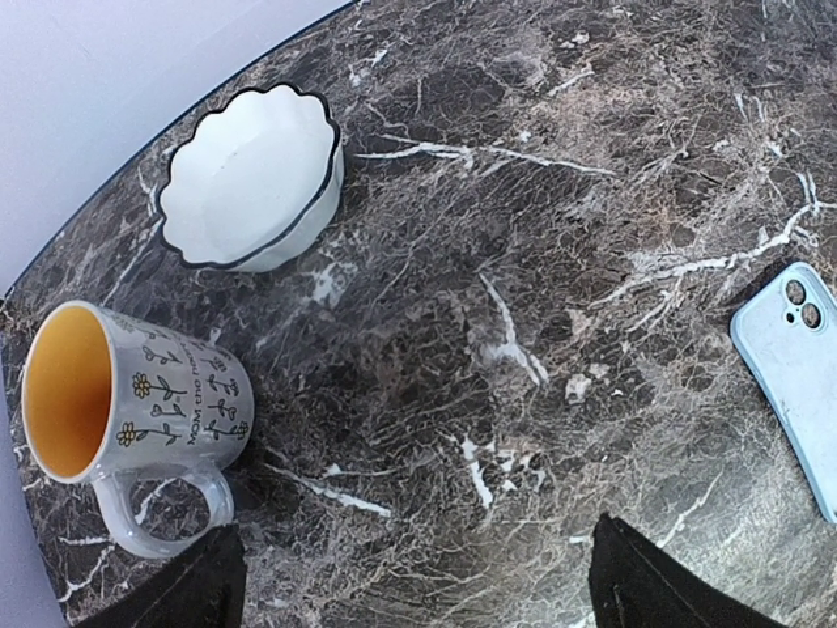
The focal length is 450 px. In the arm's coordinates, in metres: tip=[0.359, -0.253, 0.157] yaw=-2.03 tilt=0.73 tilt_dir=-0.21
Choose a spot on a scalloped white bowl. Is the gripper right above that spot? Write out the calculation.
Scalloped white bowl: at (256, 178)
Going straight down, the gripper lands at: (475, 489)
Error right in the image ≈ -0.141 m
Error up in the image ≈ 0.206 m
Image right, in the arm's axes = (cos(yaw), sin(yaw)) = (cos(-2.03), sin(-2.03)) = (-0.443, -0.896)
Image up, in the arm's axes = (-sin(yaw), cos(yaw)) = (0.896, -0.443)
Move = error right · image right + error up · image up = -0.141 · (-0.443, -0.896) + 0.206 · (0.896, -0.443) = (0.247, 0.035) m
Goal = tip + move = (0.359, -0.253) + (0.247, 0.035) = (0.606, -0.218) m
Length of the move = √(0.247² + 0.035²) = 0.249 m
Lined up (within 0.02 m)? 0.249 ≥ 0.02, so no
